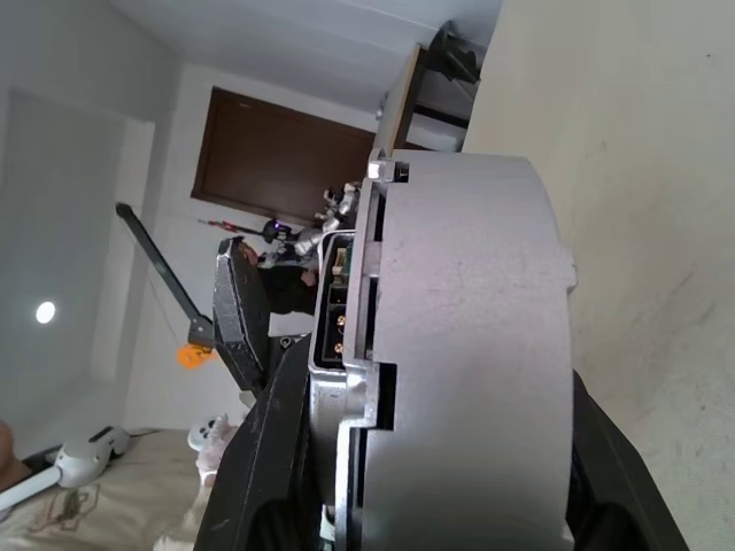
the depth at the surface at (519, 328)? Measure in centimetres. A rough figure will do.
About 6 centimetres.

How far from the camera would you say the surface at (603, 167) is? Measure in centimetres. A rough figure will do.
Somewhere near 31 centimetres.

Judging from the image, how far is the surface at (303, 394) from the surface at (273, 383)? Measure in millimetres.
Estimated: 6 millimetres.

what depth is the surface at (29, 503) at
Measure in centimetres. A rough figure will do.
Close to 79 centimetres.

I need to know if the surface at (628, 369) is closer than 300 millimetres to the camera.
Yep.

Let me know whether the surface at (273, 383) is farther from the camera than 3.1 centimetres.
Yep.

